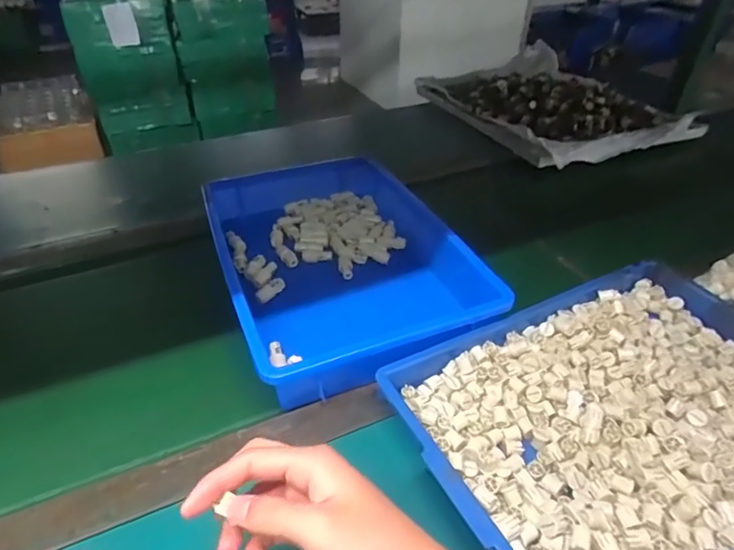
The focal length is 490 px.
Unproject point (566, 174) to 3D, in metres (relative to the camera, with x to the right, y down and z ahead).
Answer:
(0.370, -0.187, 0.932)

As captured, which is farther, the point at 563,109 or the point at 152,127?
the point at 152,127

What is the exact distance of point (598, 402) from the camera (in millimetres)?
503

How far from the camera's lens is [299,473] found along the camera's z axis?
1.023 ft

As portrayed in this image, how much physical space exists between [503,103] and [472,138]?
115mm

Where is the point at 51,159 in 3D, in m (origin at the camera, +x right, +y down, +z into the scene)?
(-1.265, -0.464, 1.928)

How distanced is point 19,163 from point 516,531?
222.2cm

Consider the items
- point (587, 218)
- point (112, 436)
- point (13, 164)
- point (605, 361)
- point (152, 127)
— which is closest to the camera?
point (605, 361)

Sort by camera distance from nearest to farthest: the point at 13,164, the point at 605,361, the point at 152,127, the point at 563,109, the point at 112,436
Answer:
the point at 605,361 < the point at 112,436 < the point at 563,109 < the point at 13,164 < the point at 152,127

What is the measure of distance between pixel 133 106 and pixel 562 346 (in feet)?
6.816

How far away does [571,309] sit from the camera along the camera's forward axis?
1.945ft

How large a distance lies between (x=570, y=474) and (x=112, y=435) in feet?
1.702

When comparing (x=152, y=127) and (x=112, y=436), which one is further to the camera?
(x=152, y=127)

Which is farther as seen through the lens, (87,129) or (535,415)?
(87,129)

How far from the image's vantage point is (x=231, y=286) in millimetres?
569

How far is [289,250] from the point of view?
710 mm

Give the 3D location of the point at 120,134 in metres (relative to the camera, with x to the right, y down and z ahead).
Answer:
(-1.072, -0.613, 2.102)

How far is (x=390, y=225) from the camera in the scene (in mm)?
768

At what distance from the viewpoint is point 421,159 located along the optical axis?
1.253 metres

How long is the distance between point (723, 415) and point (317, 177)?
630 mm

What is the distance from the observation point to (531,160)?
951 mm

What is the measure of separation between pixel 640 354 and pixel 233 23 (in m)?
1.953

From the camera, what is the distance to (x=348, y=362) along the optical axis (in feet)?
1.787
